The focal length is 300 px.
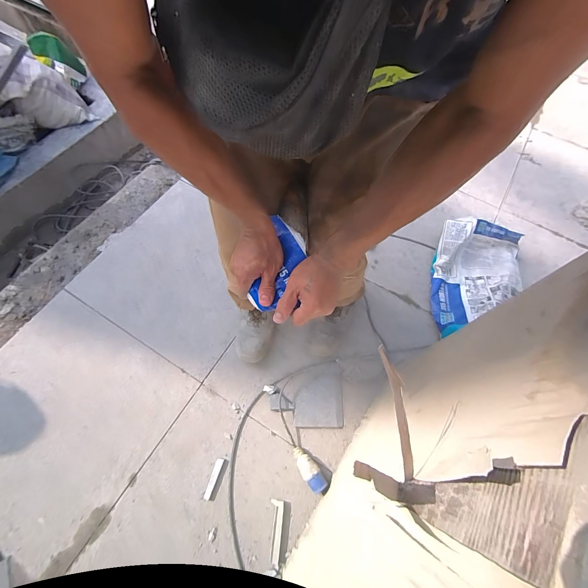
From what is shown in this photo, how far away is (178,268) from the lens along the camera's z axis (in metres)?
1.064

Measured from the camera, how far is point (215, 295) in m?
1.034

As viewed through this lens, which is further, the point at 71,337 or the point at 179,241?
the point at 179,241

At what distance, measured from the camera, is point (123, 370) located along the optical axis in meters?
0.901

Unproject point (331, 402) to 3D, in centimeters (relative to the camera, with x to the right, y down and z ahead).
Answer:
(11.1, 31.7, 87.6)

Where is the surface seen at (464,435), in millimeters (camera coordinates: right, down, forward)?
(197, 163, 345)

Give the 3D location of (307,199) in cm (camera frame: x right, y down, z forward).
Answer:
(2.5, -17.1, 53.9)

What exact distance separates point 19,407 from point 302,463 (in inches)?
31.84

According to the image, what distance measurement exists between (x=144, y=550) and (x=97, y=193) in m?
1.447

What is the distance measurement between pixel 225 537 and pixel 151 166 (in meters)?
1.420

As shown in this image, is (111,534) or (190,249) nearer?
(111,534)

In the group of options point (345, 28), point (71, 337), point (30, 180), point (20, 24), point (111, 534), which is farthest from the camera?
point (20, 24)

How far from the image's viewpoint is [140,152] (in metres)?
1.577

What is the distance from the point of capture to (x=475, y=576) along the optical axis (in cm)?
22.3

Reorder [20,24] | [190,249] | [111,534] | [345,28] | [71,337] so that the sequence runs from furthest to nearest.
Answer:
1. [20,24]
2. [190,249]
3. [71,337]
4. [111,534]
5. [345,28]

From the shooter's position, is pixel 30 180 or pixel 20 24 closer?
pixel 30 180

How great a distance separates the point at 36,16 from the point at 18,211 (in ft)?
4.527

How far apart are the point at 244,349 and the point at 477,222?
88.9cm

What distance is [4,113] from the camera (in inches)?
44.66

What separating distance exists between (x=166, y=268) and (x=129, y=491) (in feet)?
2.177

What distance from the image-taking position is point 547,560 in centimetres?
18.7

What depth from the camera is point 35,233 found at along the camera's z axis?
133.7 centimetres

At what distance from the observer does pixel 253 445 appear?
0.835 m
